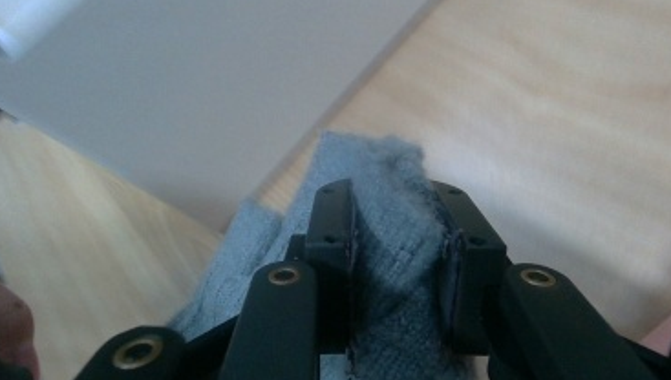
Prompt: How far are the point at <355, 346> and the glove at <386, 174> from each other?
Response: approximately 4.2 centimeters

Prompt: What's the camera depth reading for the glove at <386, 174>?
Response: approximately 10.1 centimeters

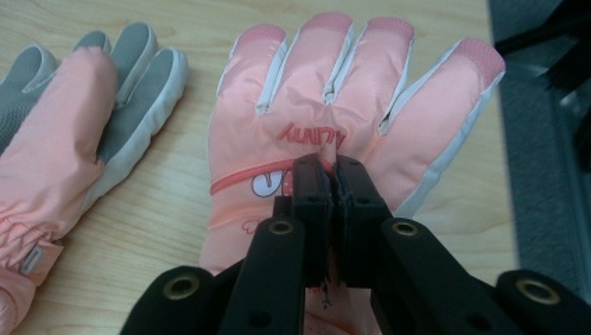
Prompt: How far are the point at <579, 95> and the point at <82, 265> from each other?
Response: approximately 150.6 centimeters

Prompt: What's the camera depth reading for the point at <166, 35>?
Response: approximately 25.6 centimeters

